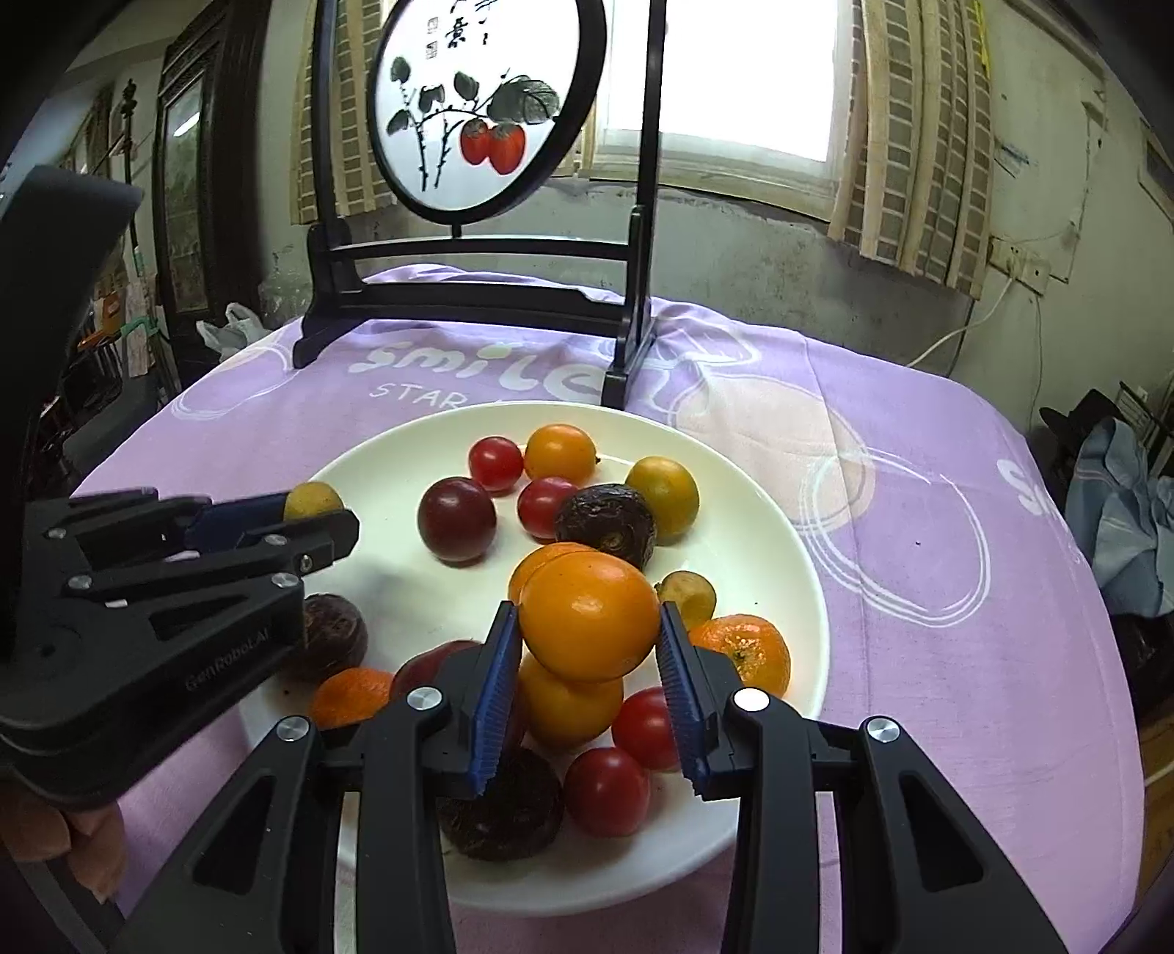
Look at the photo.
Input: How do the orange fruit at (588, 614) and the purple cloth at (968, 617) compare, which is closer to the camera?
Output: The orange fruit is nearer the lens.
Input: The orange fruit at (588, 614): how wide?
Output: Probably around 1.4 inches.
Input: Length of the straight line joining the orange fruit at (588, 614) and the purple cloth at (968, 617)?
Output: Estimated: 9.2 inches.
